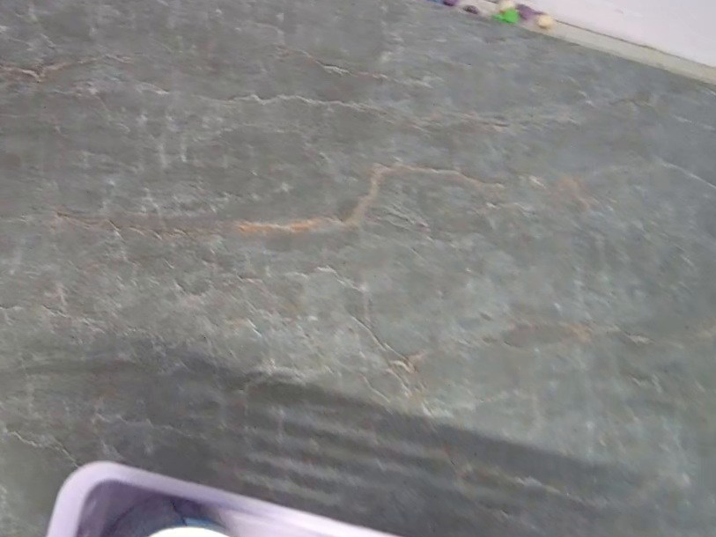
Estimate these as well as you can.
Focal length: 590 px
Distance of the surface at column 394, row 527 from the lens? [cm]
The surface at column 394, row 527 sits about 36.0 cm away.

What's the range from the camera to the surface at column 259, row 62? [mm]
406 mm from the camera.

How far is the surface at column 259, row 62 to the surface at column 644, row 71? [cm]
Approximately 29.4 cm.

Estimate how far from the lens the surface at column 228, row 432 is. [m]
The depth is 0.336 m.

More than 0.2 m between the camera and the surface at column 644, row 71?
Yes

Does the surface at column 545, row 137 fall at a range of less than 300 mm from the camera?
No

